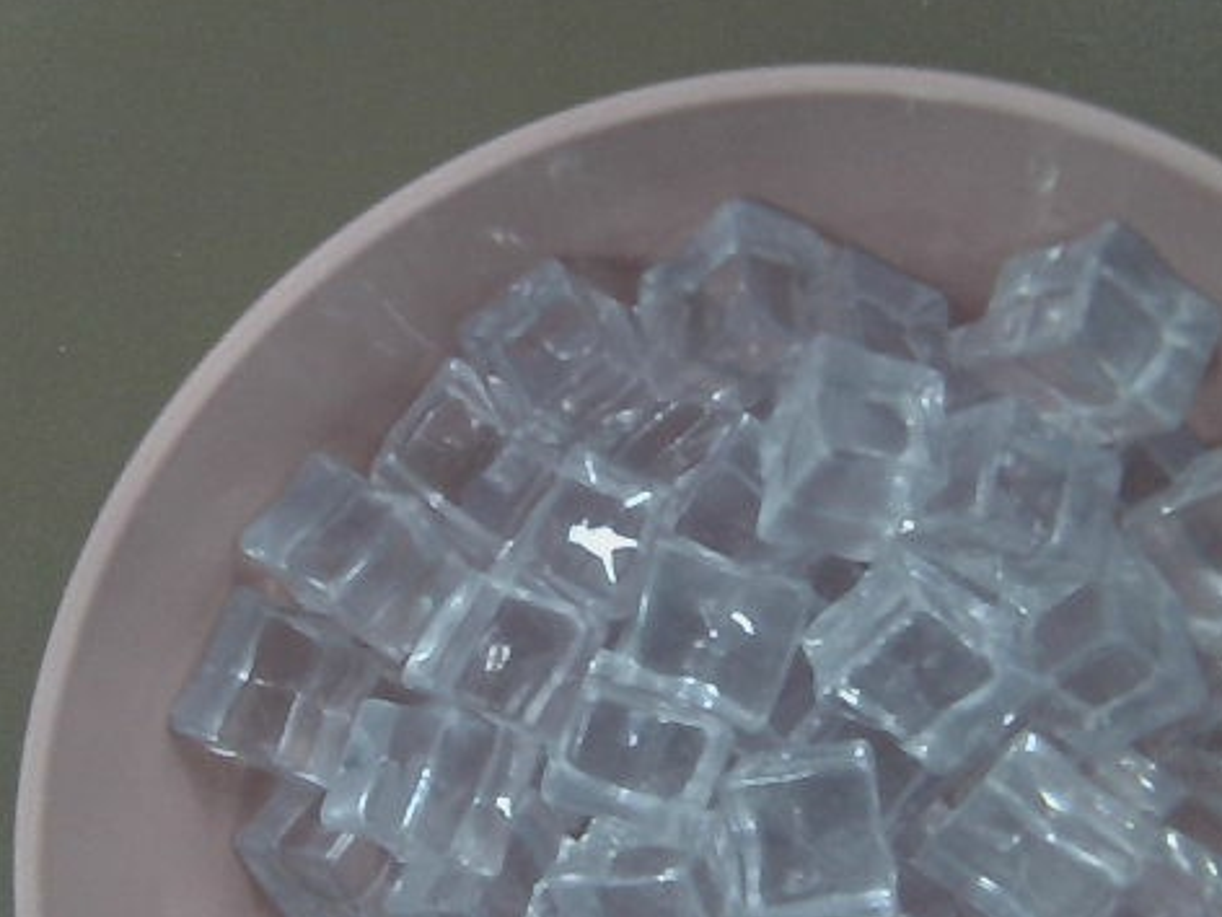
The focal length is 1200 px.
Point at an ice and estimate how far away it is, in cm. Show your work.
Position in the image: (1088, 332)
Edges: (999, 273), (1198, 384)
Span in the image = sqrt((1198 - 999)^2 + (384 - 273)^2) = 228 px
True span: about 3.1 cm
Depth = focal length * true span / span in the image = 1200 * 3.1 / 228 = 16.3 cm
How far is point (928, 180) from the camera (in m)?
0.158
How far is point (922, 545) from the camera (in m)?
0.175
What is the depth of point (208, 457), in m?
0.156
